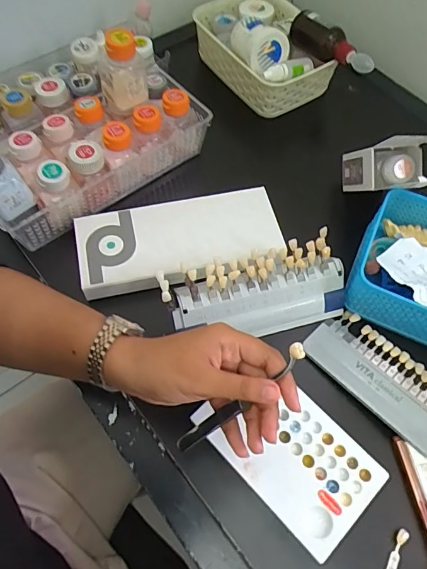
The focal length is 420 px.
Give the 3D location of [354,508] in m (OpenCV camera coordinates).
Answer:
(0.116, 0.184, 0.350)

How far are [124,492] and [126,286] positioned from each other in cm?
25.3

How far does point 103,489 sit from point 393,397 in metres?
0.33

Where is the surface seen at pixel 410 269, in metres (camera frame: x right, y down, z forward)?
(0.197, -0.015, 0.425)

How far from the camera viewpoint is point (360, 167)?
468mm

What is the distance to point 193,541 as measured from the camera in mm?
347

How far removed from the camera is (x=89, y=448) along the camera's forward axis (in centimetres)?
49.3

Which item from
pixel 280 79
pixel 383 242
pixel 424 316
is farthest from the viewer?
pixel 280 79

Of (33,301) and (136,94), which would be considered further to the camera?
(136,94)

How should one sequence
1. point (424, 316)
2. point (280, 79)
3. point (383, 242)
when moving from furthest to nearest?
point (280, 79) → point (383, 242) → point (424, 316)

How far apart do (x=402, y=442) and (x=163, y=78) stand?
0.47 m

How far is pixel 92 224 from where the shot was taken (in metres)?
0.45

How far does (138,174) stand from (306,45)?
0.964 feet

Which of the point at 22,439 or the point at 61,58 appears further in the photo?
the point at 61,58

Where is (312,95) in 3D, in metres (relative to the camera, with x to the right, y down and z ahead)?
(0.139, -0.264, 0.593)

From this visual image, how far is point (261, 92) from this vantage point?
0.54m

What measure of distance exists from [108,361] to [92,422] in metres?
0.22

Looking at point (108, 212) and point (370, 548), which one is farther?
point (108, 212)

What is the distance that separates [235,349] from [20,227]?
0.836 ft

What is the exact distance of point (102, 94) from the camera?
0.49 metres

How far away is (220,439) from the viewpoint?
0.37 meters

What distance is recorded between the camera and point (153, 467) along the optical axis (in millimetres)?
367

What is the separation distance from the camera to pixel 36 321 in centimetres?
34.1
